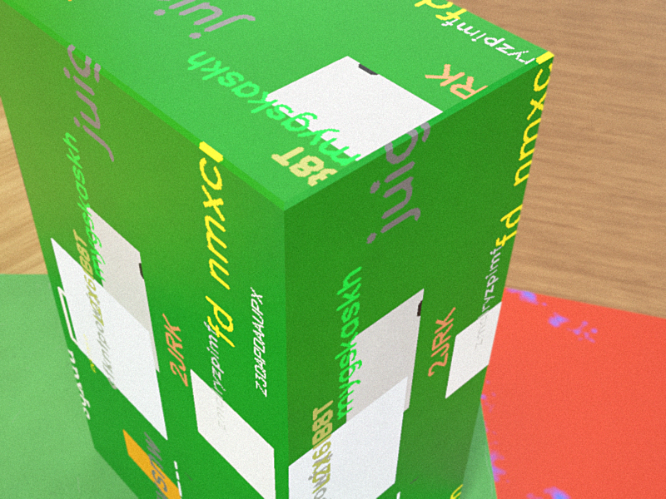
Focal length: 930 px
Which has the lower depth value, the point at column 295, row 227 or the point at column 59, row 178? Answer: point at column 295, row 227
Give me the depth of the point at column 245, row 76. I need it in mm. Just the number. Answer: 160
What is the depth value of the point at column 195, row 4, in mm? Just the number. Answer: 178
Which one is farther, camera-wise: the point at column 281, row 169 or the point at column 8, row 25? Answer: point at column 8, row 25
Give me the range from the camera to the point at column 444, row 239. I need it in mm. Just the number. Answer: 177
